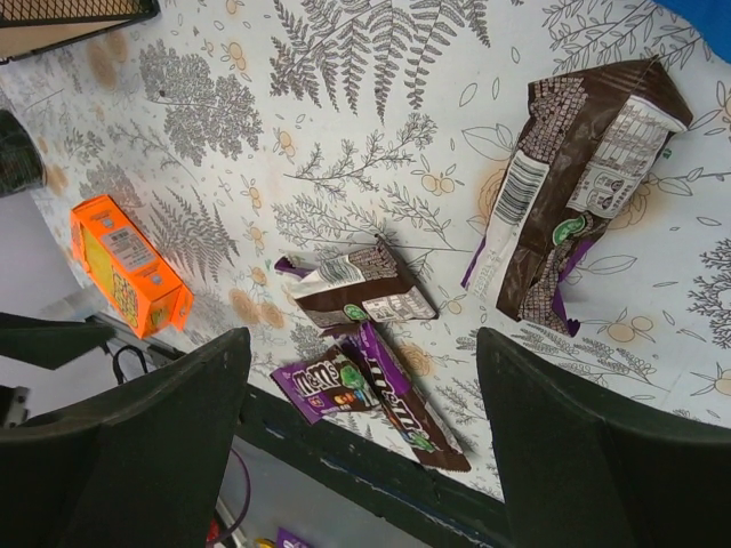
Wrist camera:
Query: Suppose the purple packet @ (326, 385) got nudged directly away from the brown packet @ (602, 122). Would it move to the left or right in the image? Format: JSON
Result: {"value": "left"}
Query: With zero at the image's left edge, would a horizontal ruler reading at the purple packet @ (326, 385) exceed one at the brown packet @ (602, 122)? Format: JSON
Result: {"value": "no"}
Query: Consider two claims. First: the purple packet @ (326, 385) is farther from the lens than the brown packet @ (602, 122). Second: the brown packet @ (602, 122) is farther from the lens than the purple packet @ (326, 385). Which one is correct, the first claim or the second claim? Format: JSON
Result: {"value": "the first claim"}
